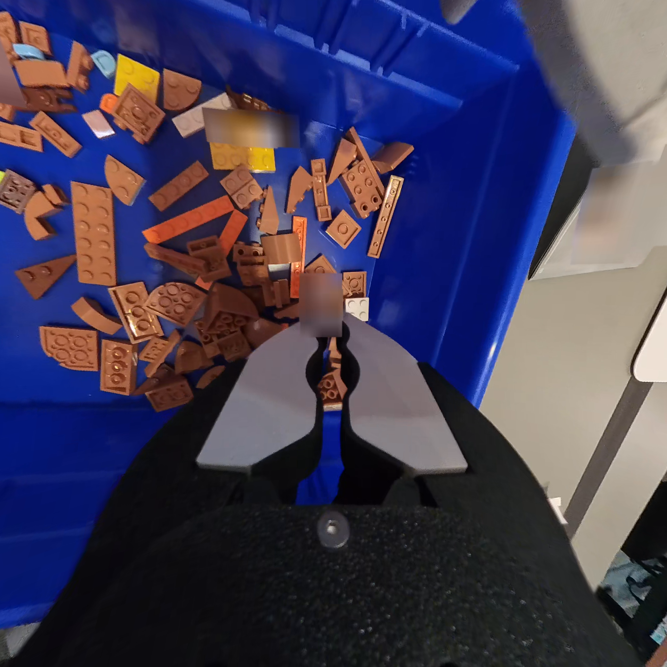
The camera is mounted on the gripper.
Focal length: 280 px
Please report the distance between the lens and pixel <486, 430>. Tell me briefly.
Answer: Approximately 2.9 in.
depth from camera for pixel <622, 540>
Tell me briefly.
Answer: Its depth is about 17.6 in.
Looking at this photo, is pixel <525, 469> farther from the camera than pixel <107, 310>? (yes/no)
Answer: no
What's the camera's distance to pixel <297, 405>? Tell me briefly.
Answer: Its depth is about 3.1 in.
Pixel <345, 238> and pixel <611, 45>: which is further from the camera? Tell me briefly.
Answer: Pixel <345, 238> is the farther one.
